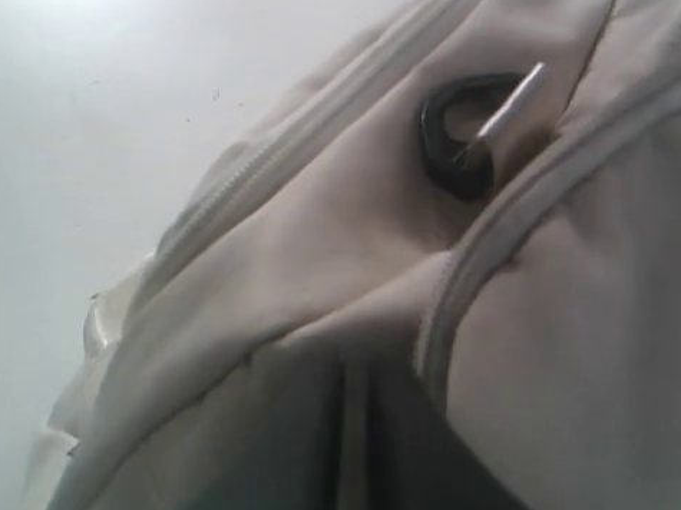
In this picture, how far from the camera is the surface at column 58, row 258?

34.5 cm

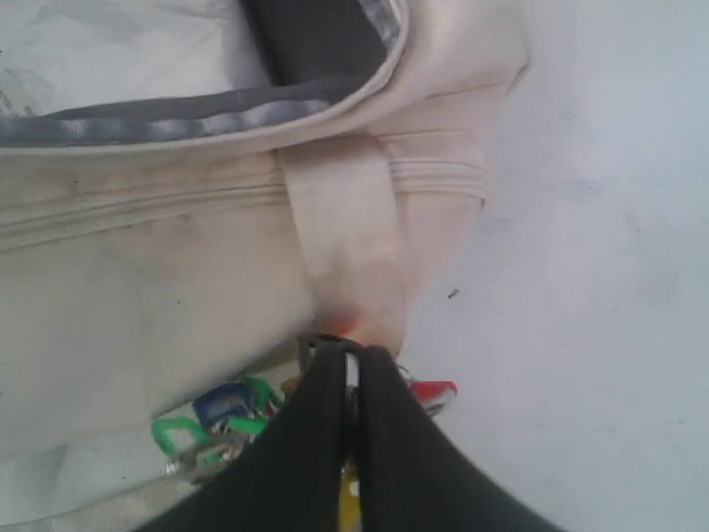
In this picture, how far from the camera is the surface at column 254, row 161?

19.8 cm

